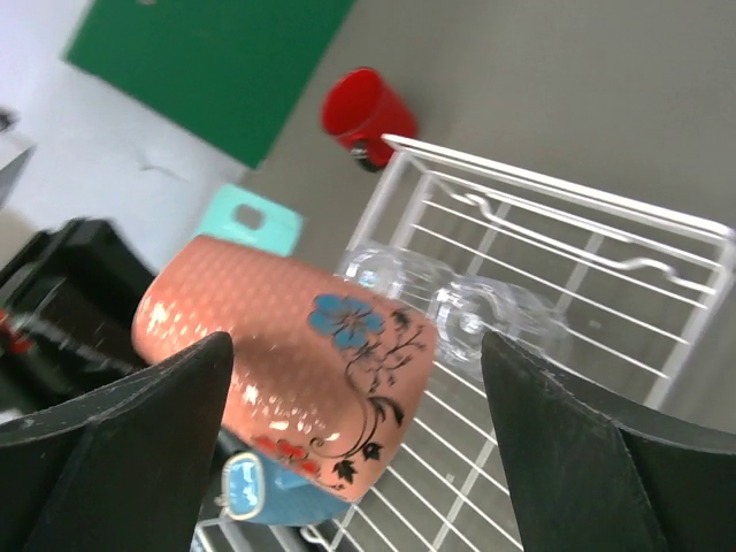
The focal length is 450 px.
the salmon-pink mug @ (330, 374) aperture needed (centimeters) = 7
